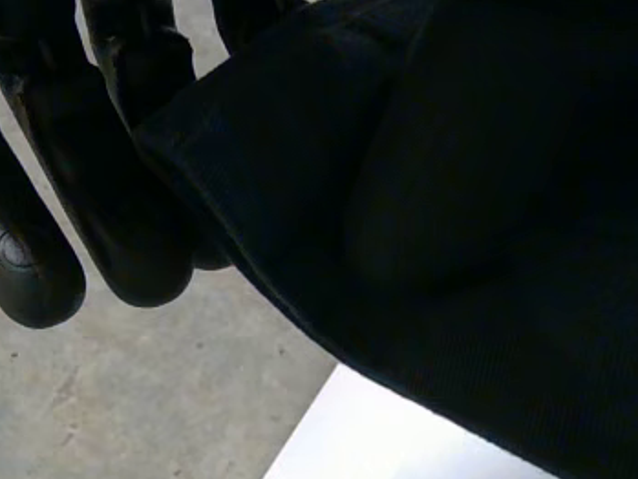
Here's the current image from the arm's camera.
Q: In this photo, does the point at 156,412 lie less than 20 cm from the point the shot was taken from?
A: no
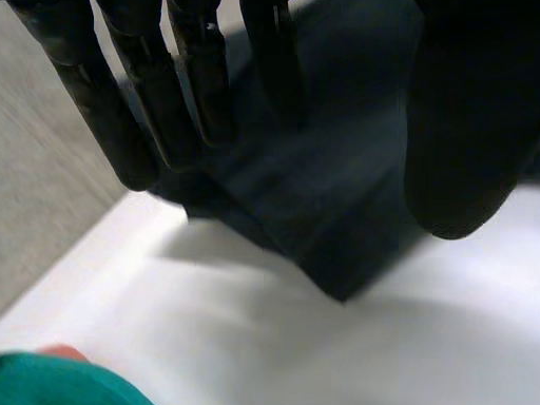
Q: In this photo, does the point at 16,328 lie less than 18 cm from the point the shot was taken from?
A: no
